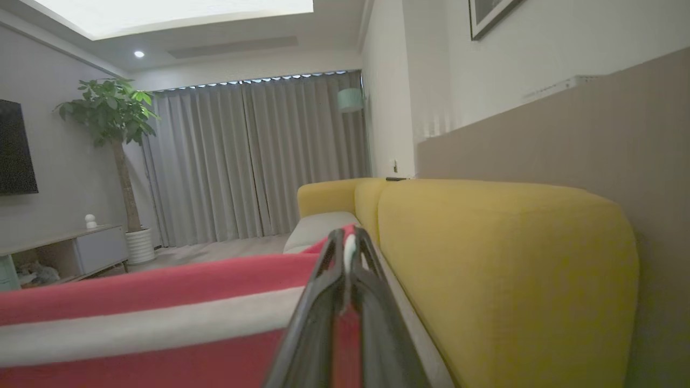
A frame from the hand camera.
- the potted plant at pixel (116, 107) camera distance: 251 cm.
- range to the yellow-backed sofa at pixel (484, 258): 49 cm.
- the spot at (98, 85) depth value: 248 cm.
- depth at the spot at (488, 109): 129 cm.
